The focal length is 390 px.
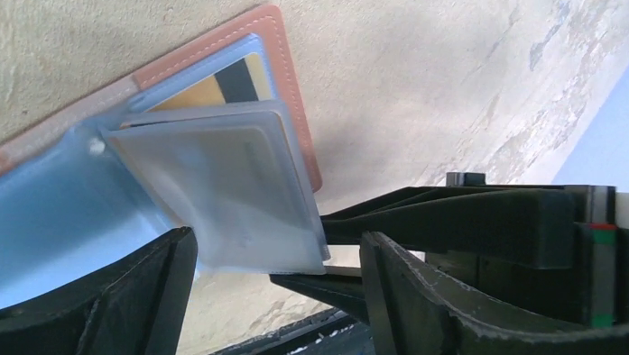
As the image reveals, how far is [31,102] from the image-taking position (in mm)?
111

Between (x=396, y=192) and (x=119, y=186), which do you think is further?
(x=396, y=192)

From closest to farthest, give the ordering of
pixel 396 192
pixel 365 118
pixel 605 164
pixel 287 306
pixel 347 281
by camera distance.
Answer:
1. pixel 347 281
2. pixel 396 192
3. pixel 365 118
4. pixel 287 306
5. pixel 605 164

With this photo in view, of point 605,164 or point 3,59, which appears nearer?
point 3,59

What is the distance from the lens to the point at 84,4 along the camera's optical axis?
107mm

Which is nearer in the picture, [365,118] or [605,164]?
[365,118]

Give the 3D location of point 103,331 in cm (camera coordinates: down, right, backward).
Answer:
(3.0, -4.2, -7.5)

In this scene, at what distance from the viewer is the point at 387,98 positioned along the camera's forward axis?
0.228 meters

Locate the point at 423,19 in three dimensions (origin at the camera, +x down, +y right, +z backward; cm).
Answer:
(-8.6, 5.9, -21.2)

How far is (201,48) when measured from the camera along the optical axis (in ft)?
0.450

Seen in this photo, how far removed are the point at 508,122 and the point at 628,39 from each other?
0.276 metres

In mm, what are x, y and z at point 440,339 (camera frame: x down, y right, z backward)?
(30, 23, -72)

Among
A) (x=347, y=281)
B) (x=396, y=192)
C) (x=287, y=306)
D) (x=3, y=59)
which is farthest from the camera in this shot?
(x=287, y=306)

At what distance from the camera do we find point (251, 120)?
0.363 ft

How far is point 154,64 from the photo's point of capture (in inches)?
5.08

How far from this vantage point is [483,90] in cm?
30.6

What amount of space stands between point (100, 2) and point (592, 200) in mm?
154

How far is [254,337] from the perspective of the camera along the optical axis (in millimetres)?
275

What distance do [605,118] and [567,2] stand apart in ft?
1.305

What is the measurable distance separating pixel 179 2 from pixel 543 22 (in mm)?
302

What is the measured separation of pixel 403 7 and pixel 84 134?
15.8 cm

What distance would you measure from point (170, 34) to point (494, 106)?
29.0 centimetres

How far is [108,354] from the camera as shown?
0.078 metres
